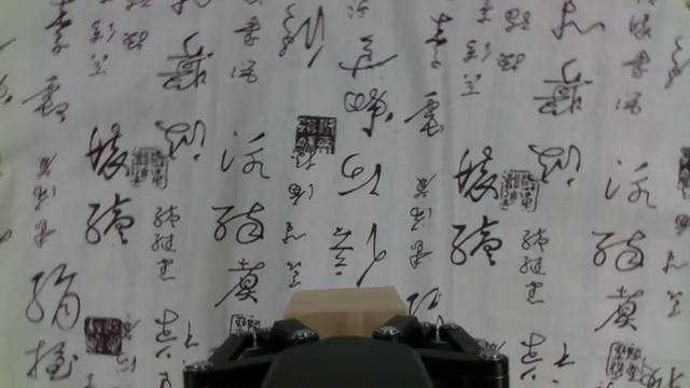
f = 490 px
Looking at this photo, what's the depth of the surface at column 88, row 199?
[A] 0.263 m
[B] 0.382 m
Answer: [B]
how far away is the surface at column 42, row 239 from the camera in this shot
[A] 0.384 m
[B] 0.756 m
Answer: [A]
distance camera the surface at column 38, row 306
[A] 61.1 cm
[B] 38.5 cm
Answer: [B]
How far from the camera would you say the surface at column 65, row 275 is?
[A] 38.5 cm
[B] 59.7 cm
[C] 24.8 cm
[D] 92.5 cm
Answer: [A]
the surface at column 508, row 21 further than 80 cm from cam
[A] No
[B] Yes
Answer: [A]
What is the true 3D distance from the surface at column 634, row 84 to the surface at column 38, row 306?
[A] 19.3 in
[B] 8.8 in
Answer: [A]
